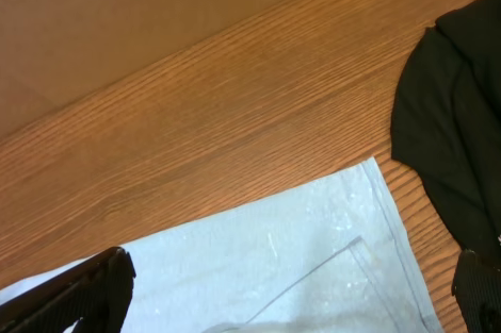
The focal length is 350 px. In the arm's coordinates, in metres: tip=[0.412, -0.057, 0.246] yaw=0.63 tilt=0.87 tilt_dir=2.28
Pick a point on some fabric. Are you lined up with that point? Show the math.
Fabric: at (294, 263)
Going straight down, the gripper lands at: (318, 291)
Error right in the image ≈ -0.023 m
Error up in the image ≈ 0.024 m
Image right, in the arm's axes = (cos(yaw), sin(yaw)) = (cos(0.63), sin(0.63)) = (0.808, 0.589)
Image up, in the arm's axes = (-sin(yaw), cos(yaw)) = (-0.589, 0.808)
Move = error right * image right + error up * image up = -0.023 * (0.808, 0.589) + 0.024 * (-0.589, 0.808) = (-0.033, 0.006) m
New position = tip + move = (0.412, -0.057) + (-0.033, 0.006) = (0.379, -0.051) m
Distance to move = sqrt((-0.033)^2 + 0.006^2) = 0.034 m
Lined up (within 0.02 m)? 0.034 >= 0.02, so no
